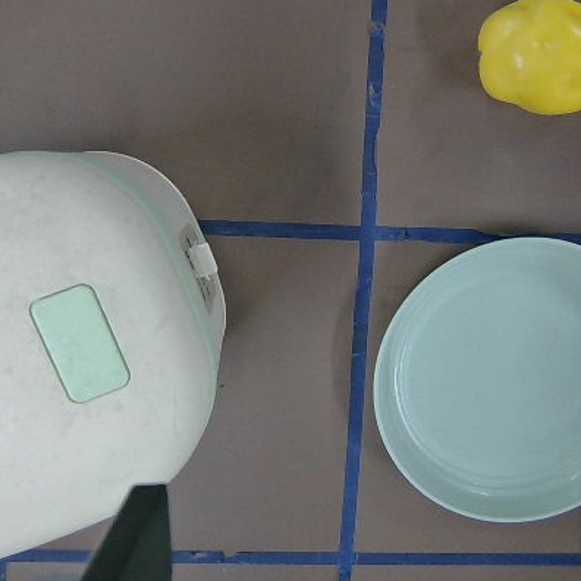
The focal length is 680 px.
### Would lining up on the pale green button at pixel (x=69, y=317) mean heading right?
Nope

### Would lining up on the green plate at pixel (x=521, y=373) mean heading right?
Yep

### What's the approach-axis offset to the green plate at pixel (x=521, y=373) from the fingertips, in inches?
About 12.2 in along the axis.

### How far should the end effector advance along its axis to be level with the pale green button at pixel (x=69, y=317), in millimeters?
108 mm along the approach axis.

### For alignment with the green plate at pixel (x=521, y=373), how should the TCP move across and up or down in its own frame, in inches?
Move the gripper 5.0 in to the right and 2.3 in down.

